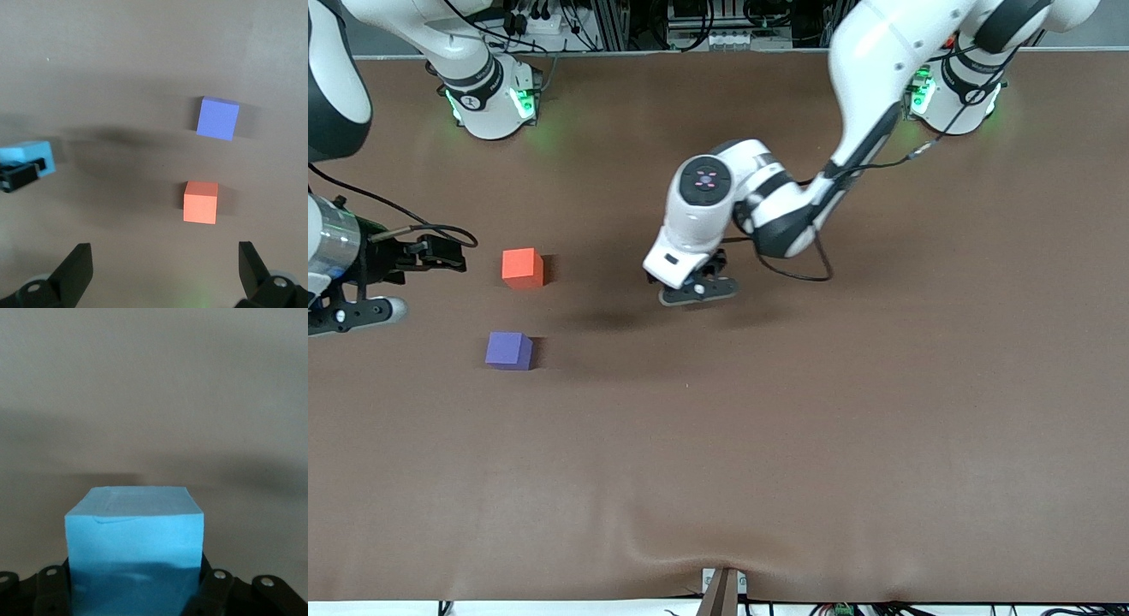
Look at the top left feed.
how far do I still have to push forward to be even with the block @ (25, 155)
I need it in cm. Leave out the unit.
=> 27.4
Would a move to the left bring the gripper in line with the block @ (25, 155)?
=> yes
